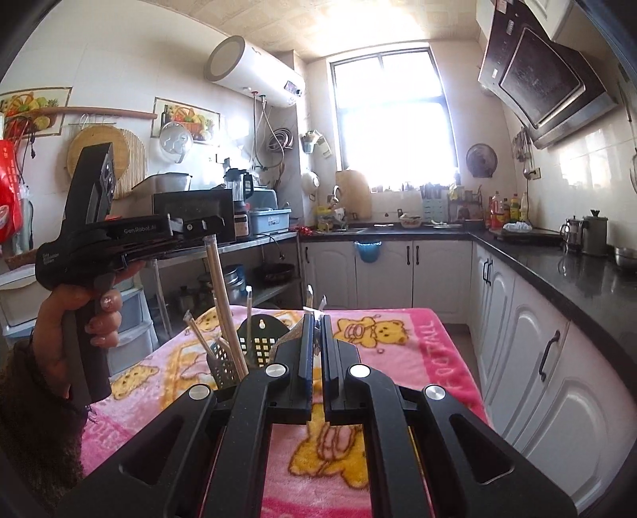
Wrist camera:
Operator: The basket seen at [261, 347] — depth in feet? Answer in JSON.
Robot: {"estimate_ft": 1.4}
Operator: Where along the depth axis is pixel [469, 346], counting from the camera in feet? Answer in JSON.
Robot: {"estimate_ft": 3.9}
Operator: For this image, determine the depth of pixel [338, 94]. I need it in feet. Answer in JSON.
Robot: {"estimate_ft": 7.0}
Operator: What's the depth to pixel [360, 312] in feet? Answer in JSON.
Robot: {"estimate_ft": 2.6}
